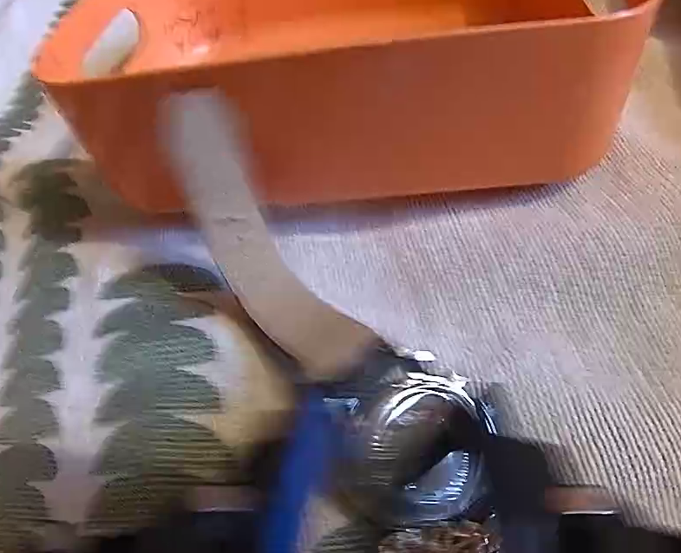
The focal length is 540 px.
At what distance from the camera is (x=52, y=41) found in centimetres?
15.4

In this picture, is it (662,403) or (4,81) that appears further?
(4,81)

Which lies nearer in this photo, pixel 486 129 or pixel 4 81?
pixel 486 129

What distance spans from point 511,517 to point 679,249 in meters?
0.109

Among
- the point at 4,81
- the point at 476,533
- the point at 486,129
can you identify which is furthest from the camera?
the point at 4,81

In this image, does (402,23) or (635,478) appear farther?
(402,23)

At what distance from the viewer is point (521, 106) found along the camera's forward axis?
128 millimetres

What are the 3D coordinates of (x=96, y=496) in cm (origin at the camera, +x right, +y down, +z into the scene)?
(-7.1, 6.2, 13.3)

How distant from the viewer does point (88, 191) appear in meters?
0.208

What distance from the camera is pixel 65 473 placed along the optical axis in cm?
14.1

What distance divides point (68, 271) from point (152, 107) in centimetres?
9.4

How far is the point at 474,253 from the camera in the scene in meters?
0.159

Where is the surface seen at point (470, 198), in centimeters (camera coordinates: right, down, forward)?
(4.2, -2.6, 17.1)

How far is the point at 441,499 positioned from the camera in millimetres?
114

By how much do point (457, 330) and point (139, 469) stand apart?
0.097 m

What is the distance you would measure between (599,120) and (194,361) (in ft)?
0.445

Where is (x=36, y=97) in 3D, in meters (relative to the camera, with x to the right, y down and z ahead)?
(-0.206, -0.116, 0.304)

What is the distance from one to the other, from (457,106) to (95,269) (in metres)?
0.141

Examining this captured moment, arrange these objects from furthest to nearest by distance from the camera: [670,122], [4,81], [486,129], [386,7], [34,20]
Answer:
[34,20] > [4,81] > [386,7] > [670,122] > [486,129]

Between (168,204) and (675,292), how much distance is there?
16.2 centimetres

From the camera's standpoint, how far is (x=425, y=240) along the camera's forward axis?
0.166 metres

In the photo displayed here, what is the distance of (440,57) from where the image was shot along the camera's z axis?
0.113 m

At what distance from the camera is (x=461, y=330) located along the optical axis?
146 mm
